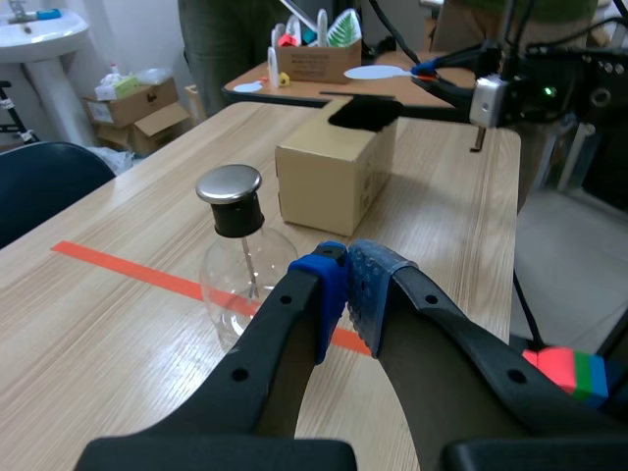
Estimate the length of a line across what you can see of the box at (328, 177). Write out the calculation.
Physical span: about 12.6 cm
Edges: (316, 228), (341, 127)
Span in the image = sqrt((341 - 316)^2 + (228 - 127)^2) = 104 px
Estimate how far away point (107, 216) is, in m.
0.532
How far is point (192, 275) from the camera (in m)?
0.433
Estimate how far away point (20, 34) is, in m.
1.800
